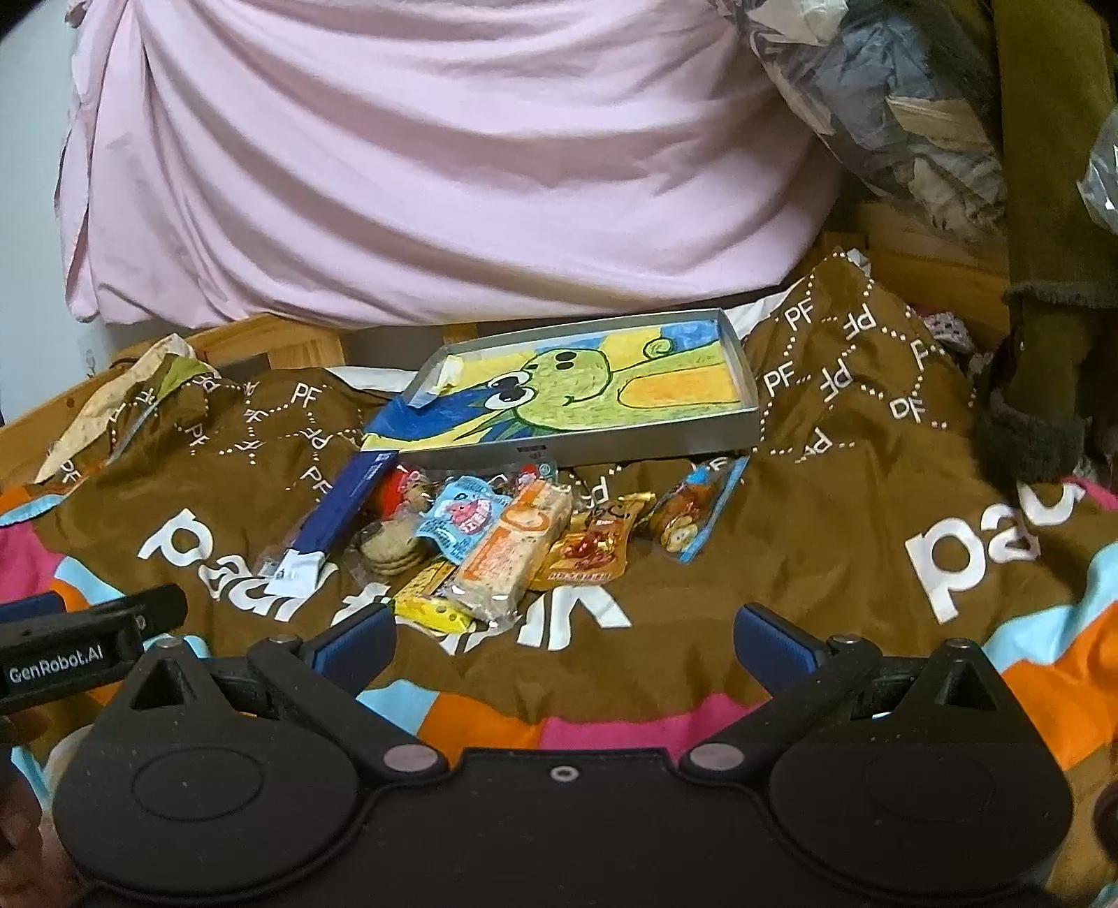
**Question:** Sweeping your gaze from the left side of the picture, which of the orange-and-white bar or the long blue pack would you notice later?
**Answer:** The orange-and-white bar

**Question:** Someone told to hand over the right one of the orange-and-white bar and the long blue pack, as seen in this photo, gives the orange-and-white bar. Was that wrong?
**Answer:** No

